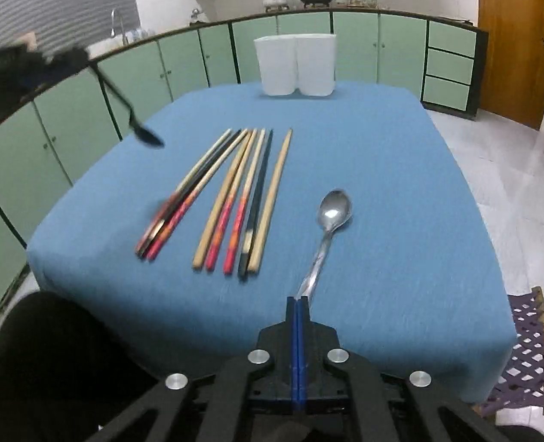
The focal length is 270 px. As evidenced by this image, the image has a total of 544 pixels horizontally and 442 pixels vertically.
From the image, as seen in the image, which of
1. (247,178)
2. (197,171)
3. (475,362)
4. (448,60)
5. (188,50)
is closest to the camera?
(475,362)

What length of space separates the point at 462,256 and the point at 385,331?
0.095 metres

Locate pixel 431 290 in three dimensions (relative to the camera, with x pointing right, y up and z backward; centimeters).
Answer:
(10.9, -4.7, -15.4)

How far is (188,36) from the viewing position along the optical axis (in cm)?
160.3

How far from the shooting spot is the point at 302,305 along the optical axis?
0.362 ft

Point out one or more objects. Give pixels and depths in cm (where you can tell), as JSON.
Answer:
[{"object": "woven mat", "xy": [524, 352]}, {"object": "white two-compartment holder", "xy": [296, 66], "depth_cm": 44.8}, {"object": "silver spoon", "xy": [334, 210], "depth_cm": 20.9}]

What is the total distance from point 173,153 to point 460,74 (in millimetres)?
2081

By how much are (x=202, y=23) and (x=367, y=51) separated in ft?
4.470

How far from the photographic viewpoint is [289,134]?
13.22 inches

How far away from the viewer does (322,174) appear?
0.266 metres

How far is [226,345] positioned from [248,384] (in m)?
0.100

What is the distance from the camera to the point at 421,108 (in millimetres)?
402

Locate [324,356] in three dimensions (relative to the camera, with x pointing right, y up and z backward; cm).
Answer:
(1.7, -4.5, -7.9)

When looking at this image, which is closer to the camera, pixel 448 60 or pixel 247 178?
pixel 247 178

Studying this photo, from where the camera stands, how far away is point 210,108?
0.490m

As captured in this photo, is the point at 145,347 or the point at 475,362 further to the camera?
the point at 145,347

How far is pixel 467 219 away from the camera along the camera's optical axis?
19.5 cm

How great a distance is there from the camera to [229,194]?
0.253 m
